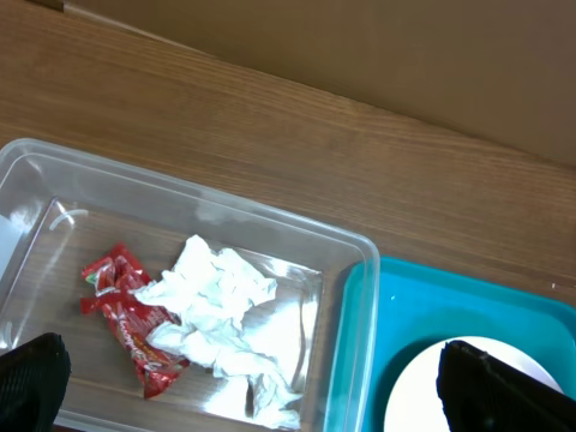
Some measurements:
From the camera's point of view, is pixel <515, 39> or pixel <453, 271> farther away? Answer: Pixel <453, 271>
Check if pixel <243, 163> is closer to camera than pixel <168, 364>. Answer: No
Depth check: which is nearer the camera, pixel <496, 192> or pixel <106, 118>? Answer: Pixel <106, 118>
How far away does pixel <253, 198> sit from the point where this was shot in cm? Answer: About 43.4 cm
